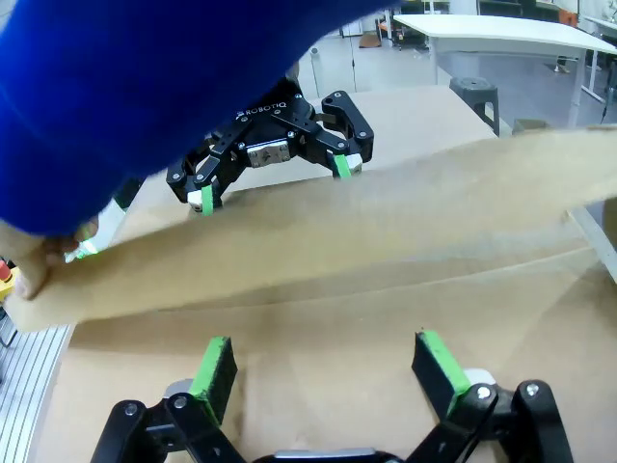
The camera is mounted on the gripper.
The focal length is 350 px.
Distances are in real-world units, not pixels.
Measure the straight-line distance from the point at [512, 106] to the point at [375, 53].
=> 7.8ft
How far from the camera would you say the point at [512, 105] is?
=> 7.7ft
How far is the point at [97, 342] from the point at [457, 104]?
=> 2.2ft
How far is the point at [512, 105] to the point at [429, 145]?
=> 8.3ft
How far does the point at [429, 145] lie from the point of view of this shot?
=> 1.6ft
Which one is deeper in the image, the point at [375, 53] or the point at [512, 106]?
=> the point at [375, 53]
Judge whether the point at [374, 69] lies more than 30ft away from the camera.
=> no
